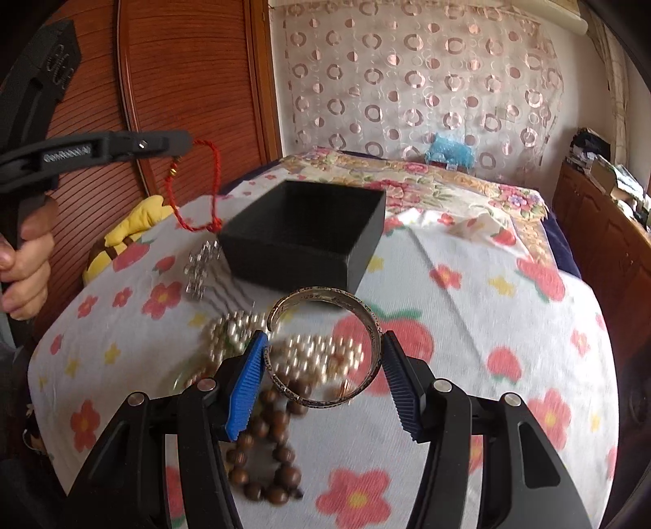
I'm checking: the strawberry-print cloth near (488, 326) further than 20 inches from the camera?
no
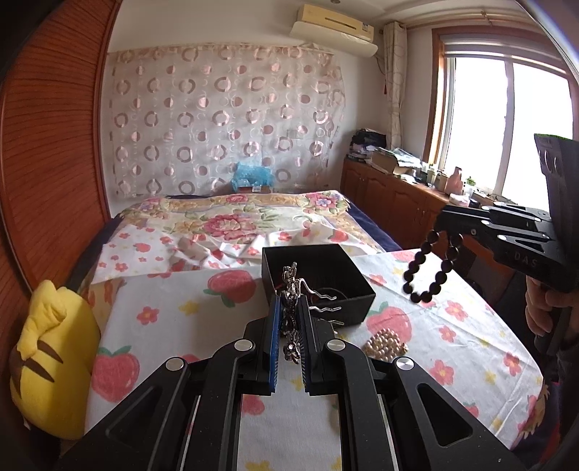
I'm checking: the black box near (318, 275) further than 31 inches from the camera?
no
